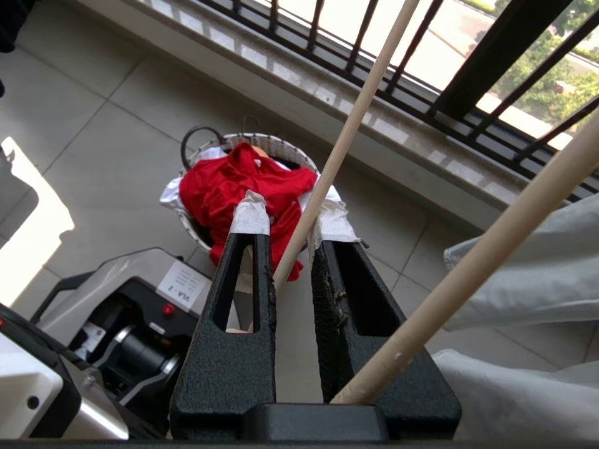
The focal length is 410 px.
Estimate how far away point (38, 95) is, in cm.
145.9
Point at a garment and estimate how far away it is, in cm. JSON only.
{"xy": [218, 181], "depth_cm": 97.3}
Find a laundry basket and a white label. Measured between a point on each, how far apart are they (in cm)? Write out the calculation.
Laundry basket: at (276, 147), depth ~ 106.8 cm
White label: at (181, 285), depth ~ 102.9 cm
Gap in the image plane ~ 43.1 cm
Depth gap = 106.8 - 102.9 = 3.9 cm
Total distance = sqrt(gap in the image plane**2 + depth gap**2) = sqrt(43.1**2 + 3.9**2) = 43.3 cm
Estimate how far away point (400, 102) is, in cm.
108.5
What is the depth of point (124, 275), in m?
1.039
